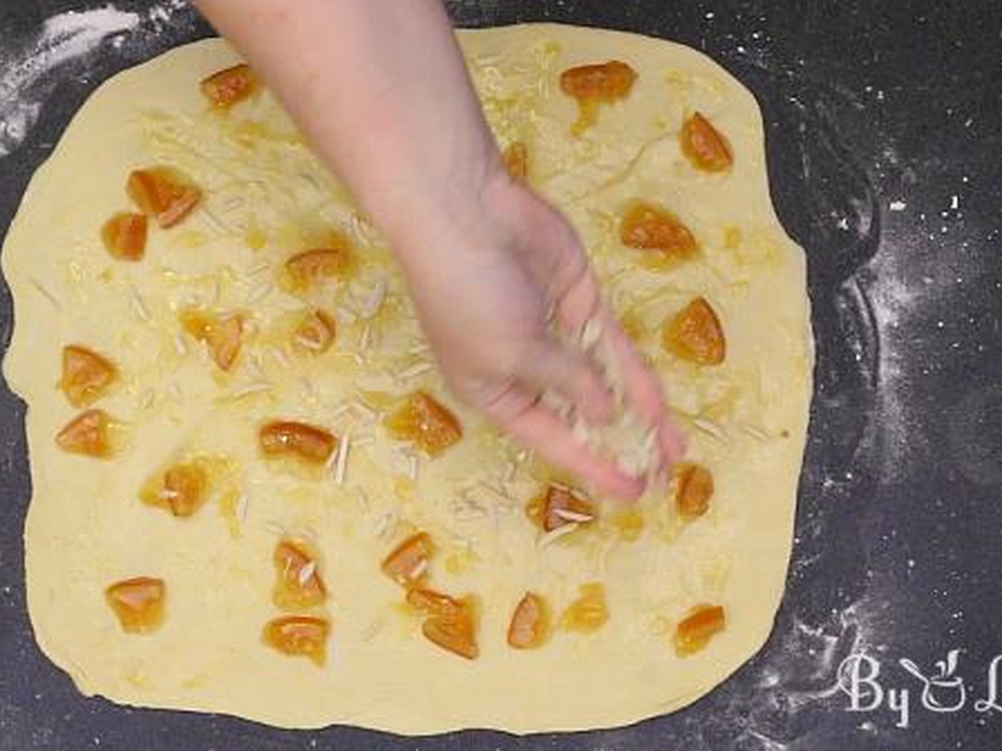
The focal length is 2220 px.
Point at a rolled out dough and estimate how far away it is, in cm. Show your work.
Pixel: (358, 394)
Edge pixels: (30, 421), (808, 394)
Size in pixels = √((808 − 30)² + (421 − 394)²) = 778 px
Real size ≈ 39.5 cm
Depth = focal length × real size ÷ size in pixels = 2220 × 39.5 ÷ 778 = 112.7 cm
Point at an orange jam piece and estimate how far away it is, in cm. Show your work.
Pixel: (656, 231)
Edge pixels: (622, 217), (696, 249)
Size in pixels = √((696 − 622)² + (249 − 217)²) = 81 px
Real size ≈ 4.0 cm
Depth = focal length × real size ÷ size in pixels = 2220 × 4.0 ÷ 81 = 109.6 cm
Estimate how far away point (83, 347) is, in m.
1.135
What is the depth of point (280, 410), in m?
1.125
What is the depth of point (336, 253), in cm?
112.3
